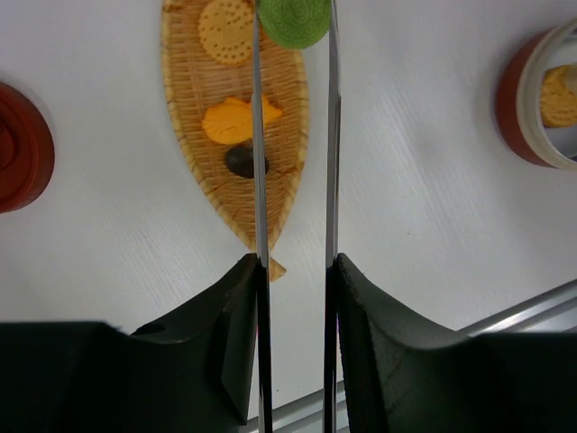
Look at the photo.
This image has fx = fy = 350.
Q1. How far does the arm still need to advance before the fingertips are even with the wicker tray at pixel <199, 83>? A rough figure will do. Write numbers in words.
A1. one hundred eighty-one millimetres

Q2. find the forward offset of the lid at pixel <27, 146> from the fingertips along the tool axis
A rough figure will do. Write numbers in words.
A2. one hundred forty-six millimetres

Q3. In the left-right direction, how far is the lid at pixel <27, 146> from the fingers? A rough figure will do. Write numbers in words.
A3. left: two hundred twenty-two millimetres

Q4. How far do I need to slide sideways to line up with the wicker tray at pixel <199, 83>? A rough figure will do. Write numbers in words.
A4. left: seventy-eight millimetres

